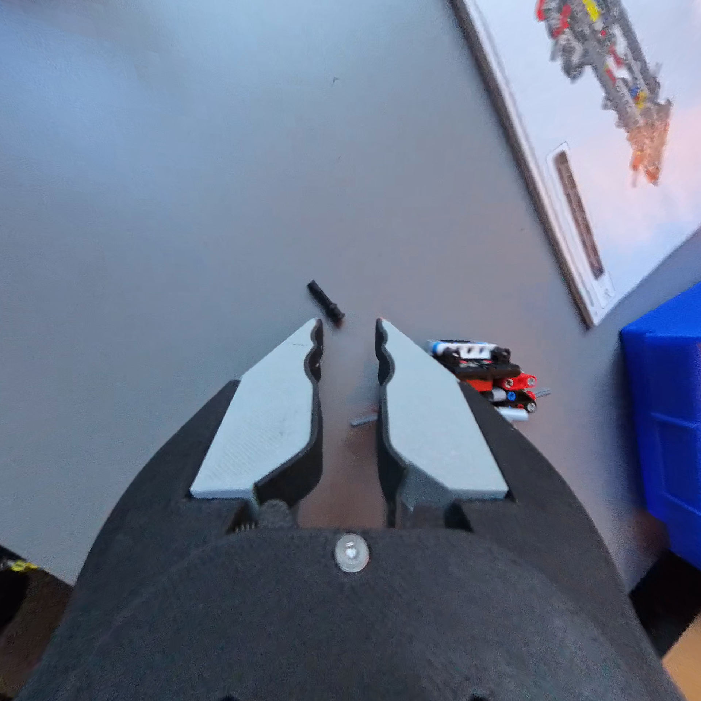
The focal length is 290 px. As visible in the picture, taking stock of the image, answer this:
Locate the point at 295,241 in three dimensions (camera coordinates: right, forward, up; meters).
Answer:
(-0.027, 0.145, 0.054)

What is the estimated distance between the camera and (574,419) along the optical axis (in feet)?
0.735

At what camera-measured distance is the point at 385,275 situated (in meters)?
0.161

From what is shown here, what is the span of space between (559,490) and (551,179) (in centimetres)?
19.2

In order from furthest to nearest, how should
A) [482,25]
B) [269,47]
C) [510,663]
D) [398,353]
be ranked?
[482,25] → [269,47] → [398,353] → [510,663]

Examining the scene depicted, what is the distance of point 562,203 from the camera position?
7.23 inches

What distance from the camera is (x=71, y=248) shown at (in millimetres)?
119

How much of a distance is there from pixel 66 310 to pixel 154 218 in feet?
0.173

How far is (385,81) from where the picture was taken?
14.5cm

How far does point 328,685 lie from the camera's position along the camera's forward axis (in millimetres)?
37

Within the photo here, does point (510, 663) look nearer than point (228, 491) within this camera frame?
Yes

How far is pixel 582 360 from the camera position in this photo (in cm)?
21.6

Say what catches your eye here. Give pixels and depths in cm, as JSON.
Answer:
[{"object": "black pin", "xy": [325, 303], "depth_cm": 15.1}]

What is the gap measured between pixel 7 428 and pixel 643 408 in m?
0.374

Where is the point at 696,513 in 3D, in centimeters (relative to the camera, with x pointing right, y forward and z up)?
(24.7, 21.0, -11.7)

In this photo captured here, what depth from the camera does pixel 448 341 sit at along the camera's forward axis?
17.4cm

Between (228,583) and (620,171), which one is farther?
(620,171)

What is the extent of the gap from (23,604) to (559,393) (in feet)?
1.077
